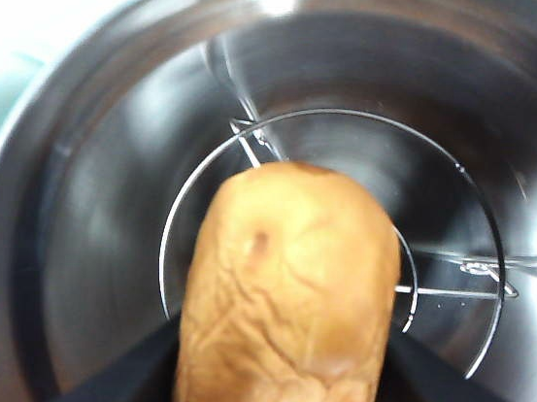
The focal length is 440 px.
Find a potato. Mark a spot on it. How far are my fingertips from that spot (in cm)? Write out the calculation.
Where the fingertips would meet: pixel (278, 320), depth ~ 12.3 cm
Potato: pixel (287, 308), depth ~ 7.9 cm
Ahead = object depth - fingertip depth = 7.9 - 12.3 = -4.4 cm
Right of the fingertips ~ 0.1 cm
Down from the fingertips ~ -1.3 cm
Total distance = sqrt(ahead**2 + right**2 + down**2) = sqrt((-4.4)**2 + 0.1**2 + (-1.3)**2) = 4.6 cm
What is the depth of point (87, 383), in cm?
8.2
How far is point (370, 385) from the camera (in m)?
0.086
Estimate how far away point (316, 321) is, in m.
0.079
